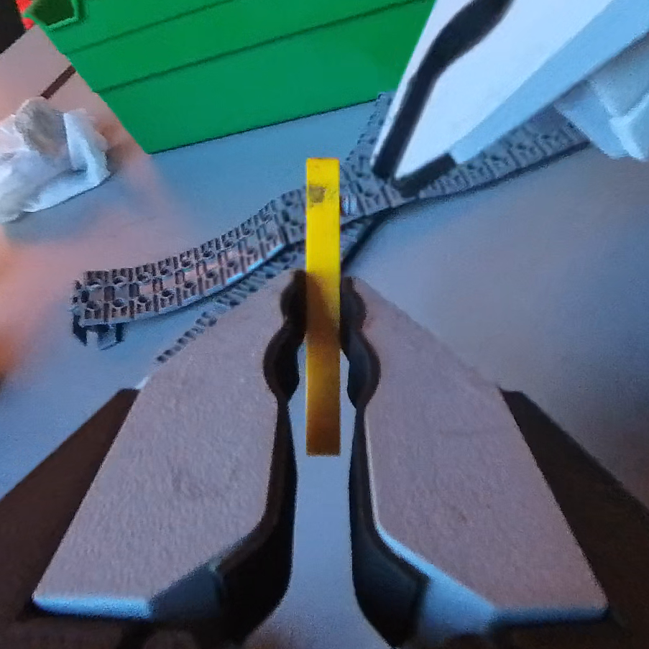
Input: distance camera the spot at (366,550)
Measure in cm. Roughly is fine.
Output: Approximately 7cm.
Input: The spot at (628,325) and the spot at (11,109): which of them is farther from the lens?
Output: The spot at (11,109).
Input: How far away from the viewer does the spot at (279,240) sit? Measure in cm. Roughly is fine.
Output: Approximately 26cm.
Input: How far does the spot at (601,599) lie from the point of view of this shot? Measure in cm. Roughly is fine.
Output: Approximately 6cm.
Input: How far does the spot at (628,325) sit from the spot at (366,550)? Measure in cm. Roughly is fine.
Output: Approximately 16cm.
